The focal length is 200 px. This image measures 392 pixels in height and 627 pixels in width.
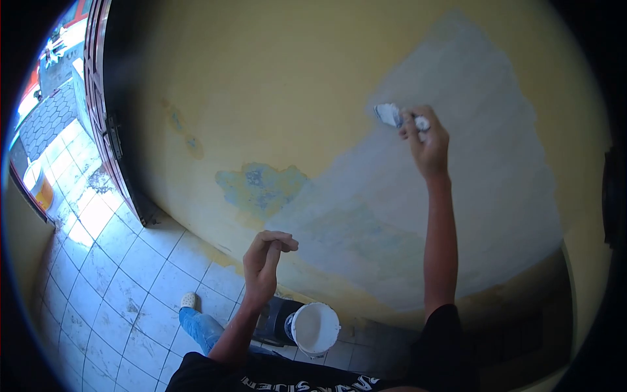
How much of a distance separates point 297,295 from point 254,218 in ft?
3.096

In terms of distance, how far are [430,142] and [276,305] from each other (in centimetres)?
114.1

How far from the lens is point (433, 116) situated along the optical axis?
0.831 feet

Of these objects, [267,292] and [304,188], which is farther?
[304,188]

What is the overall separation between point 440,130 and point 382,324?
225.7 cm

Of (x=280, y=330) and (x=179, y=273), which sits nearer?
(x=280, y=330)

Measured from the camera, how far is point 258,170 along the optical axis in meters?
0.678

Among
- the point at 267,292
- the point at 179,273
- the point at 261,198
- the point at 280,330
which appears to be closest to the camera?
the point at 267,292

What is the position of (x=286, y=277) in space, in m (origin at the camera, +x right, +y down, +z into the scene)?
(-0.187, 0.585, 1.363)

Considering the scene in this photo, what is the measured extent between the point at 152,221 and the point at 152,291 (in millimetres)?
544

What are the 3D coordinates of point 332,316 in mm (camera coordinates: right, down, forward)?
(108, 650, 949)

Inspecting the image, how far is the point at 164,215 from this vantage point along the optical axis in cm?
127.3

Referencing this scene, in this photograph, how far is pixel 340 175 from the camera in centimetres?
60.6

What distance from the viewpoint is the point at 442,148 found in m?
0.270

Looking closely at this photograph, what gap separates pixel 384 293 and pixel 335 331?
46.5 cm

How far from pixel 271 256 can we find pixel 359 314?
1713 mm

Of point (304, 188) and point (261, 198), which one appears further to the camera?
point (261, 198)

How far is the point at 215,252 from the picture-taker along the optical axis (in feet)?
4.502

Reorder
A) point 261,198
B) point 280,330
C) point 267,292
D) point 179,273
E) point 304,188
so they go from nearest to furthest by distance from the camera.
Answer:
point 267,292
point 304,188
point 261,198
point 280,330
point 179,273

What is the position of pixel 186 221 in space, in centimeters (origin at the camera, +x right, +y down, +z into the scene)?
(-89.8, 16.9, 121.3)

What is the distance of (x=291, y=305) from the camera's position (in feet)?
3.282

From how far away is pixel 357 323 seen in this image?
5.571 feet

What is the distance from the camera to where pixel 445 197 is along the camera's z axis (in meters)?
0.314
